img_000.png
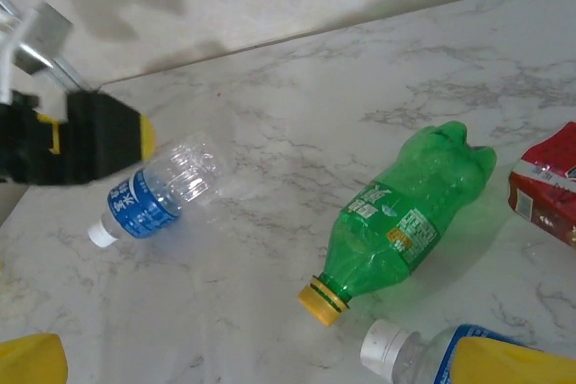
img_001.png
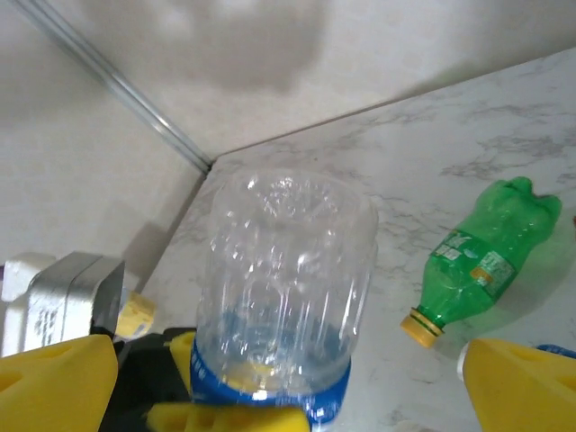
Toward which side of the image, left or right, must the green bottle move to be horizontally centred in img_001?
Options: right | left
left
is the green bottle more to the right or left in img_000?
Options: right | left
right
